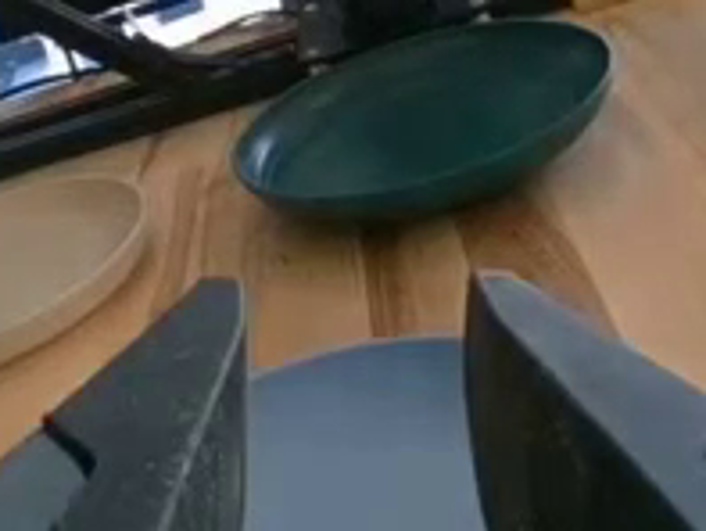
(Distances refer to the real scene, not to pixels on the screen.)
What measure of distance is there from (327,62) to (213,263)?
0.221m

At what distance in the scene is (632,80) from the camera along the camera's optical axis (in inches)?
24.07

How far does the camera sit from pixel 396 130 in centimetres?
63.0

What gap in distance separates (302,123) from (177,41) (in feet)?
0.805

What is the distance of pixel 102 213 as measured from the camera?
2.168 ft

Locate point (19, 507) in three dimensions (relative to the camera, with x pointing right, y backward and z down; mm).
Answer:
(-18, -63, 13)

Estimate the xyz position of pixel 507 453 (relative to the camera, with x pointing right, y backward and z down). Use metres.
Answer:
(0.012, -0.094, 0.014)

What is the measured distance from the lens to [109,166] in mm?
736

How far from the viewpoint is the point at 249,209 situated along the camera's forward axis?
60.9 cm

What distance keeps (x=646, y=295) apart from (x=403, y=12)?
1.130 feet

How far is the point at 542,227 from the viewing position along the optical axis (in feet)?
1.668

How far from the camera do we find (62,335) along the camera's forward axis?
0.550 m

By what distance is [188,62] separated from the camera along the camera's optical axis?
30.18 inches

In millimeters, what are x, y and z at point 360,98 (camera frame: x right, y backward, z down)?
(3, -662, -96)

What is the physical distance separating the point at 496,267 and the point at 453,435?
10.3 centimetres

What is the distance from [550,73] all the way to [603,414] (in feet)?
1.780

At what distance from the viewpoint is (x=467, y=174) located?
51.5 cm

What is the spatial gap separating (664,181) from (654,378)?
44.2cm
